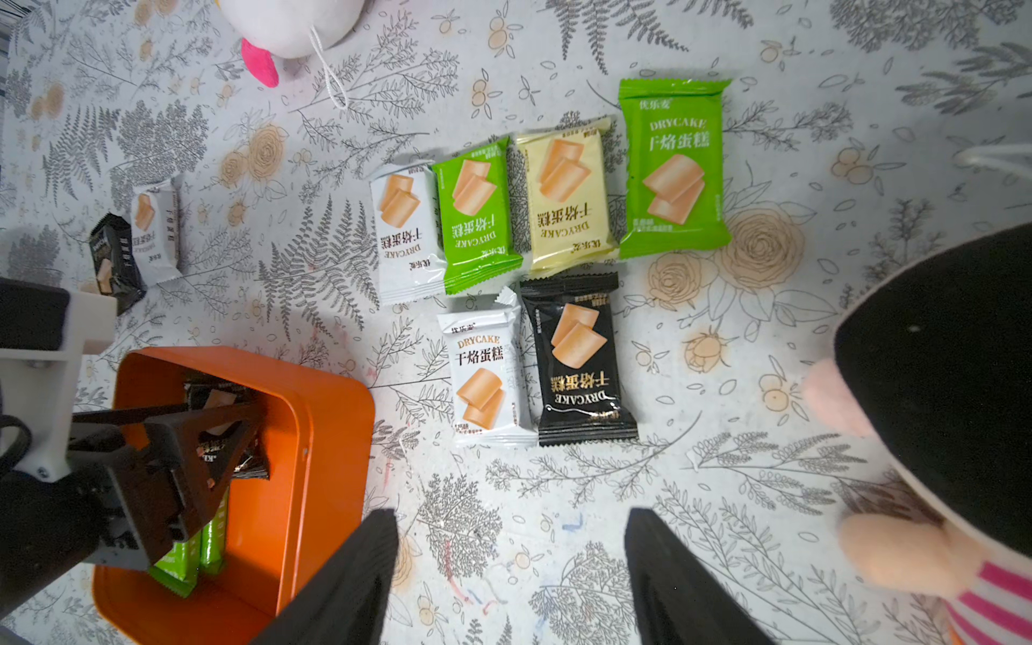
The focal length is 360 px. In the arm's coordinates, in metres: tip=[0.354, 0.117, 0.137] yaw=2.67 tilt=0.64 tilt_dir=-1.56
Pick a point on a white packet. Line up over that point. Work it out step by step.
White packet: at (481, 334)
Where the gripper would land: (578, 440)
Gap right in the image ~ -0.055 m
Gap up in the image ~ 0.055 m
Image right, in the arm's axes = (cos(yaw), sin(yaw)) = (cos(2.67), sin(2.67)) = (-0.891, 0.454)
Image up, in the arm's axes = (-sin(yaw), cos(yaw)) = (-0.454, -0.891)
Move = gap right * image right + gap up * image up = -0.055 * (-0.891, 0.454) + 0.055 * (-0.454, -0.891) = (0.024, -0.074) m
New position = tip + move = (0.354, 0.117) + (0.024, -0.074) = (0.378, 0.043) m
Distance to move = sqrt(0.024**2 + (-0.074)**2) = 0.078 m
Lined up already (within 0.02 m)? 0.078 >= 0.02, so no
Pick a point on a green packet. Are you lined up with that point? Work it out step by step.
Green packet: at (672, 108)
Where the gripper would land: (578, 440)
Gap right in the image ~ 0.052 m
Gap up in the image ~ 0.159 m
Image right, in the arm's axes = (cos(yaw), sin(yaw)) = (cos(2.67), sin(2.67)) = (-0.891, 0.454)
Image up, in the arm's axes = (-sin(yaw), cos(yaw)) = (-0.454, -0.891)
Move = gap right * image right + gap up * image up = 0.052 * (-0.891, 0.454) + 0.159 * (-0.454, -0.891) = (-0.119, -0.118) m
New position = tip + move = (0.354, 0.117) + (-0.119, -0.118) = (0.235, -0.001) m
Distance to move = sqrt((-0.119)**2 + (-0.118)**2) = 0.168 m
Lined up (within 0.02 m)? 0.168 >= 0.02, so no
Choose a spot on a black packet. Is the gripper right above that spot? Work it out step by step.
Black packet: at (586, 415)
Where the gripper would land: (578, 440)
Gap right in the image ~ 0.005 m
Gap up in the image ~ 0.014 m
Image right, in the arm's axes = (cos(yaw), sin(yaw)) = (cos(2.67), sin(2.67)) = (-0.891, 0.454)
Image up, in the arm's axes = (-sin(yaw), cos(yaw)) = (-0.454, -0.891)
Move = gap right * image right + gap up * image up = 0.005 * (-0.891, 0.454) + 0.014 * (-0.454, -0.891) = (-0.011, -0.010) m
New position = tip + move = (0.354, 0.117) + (-0.011, -0.010) = (0.343, 0.107) m
Distance to move = sqrt((-0.011)**2 + (-0.010)**2) = 0.015 m
Lined up (within 0.02 m)? 0.015 < 0.02, so yes
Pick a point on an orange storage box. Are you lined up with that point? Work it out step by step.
Orange storage box: at (295, 516)
Where the gripper would land: (578, 440)
Gap right in the image ~ -0.154 m
Gap up in the image ~ -0.042 m
Image right, in the arm's axes = (cos(yaw), sin(yaw)) = (cos(2.67), sin(2.67)) = (-0.891, 0.454)
Image up, in the arm's axes = (-sin(yaw), cos(yaw)) = (-0.454, -0.891)
Move = gap right * image right + gap up * image up = -0.154 * (-0.891, 0.454) + (-0.042) * (-0.454, -0.891) = (0.156, -0.032) m
New position = tip + move = (0.354, 0.117) + (0.156, -0.032) = (0.510, 0.085) m
Distance to move = sqrt(0.156**2 + (-0.032)**2) = 0.159 m
Lined up (within 0.02 m)? 0.159 >= 0.02, so no
